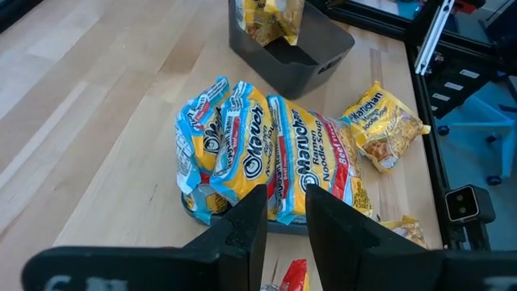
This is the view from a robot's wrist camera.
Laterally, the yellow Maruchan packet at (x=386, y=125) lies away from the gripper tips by 19 cm to the right.
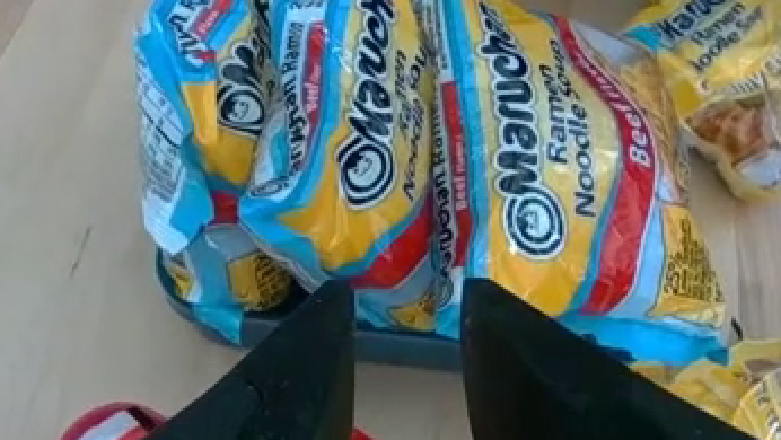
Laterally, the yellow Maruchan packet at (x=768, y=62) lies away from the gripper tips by 21 cm to the right.
